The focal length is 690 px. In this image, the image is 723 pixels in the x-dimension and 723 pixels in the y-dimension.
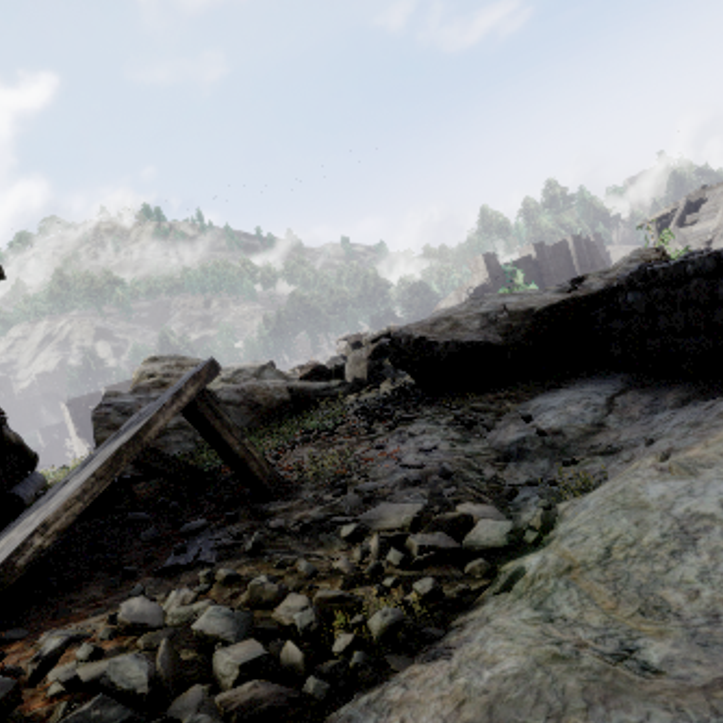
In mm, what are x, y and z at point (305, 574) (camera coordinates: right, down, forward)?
(-240, 872, 2773)

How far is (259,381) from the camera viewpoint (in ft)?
28.3

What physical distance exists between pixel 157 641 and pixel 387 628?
81 cm

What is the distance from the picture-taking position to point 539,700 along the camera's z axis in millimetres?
1604

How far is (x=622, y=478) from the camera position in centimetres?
317

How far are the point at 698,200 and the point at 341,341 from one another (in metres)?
20.5

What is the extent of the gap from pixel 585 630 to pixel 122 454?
2.28 meters

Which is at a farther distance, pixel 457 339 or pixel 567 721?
pixel 457 339

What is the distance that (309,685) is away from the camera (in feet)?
6.03

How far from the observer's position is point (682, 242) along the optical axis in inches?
1373

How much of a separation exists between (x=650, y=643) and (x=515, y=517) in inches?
67.4

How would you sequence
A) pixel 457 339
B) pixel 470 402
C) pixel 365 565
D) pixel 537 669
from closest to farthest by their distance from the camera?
pixel 537 669, pixel 365 565, pixel 470 402, pixel 457 339

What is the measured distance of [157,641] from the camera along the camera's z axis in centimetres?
227

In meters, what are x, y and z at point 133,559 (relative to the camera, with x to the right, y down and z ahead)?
(-1.16, 1.01, 3.38)

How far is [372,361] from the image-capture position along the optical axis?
10.6 m

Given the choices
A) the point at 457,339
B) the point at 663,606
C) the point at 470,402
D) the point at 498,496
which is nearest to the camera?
the point at 663,606

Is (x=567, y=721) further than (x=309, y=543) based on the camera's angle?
No

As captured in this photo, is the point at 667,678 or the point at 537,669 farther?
the point at 537,669

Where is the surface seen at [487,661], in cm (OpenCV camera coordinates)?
(33, 82, 187)

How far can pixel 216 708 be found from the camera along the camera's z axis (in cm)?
184

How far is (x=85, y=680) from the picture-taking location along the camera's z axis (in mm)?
2038

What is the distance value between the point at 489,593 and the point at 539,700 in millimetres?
976

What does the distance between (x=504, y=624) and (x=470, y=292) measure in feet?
138
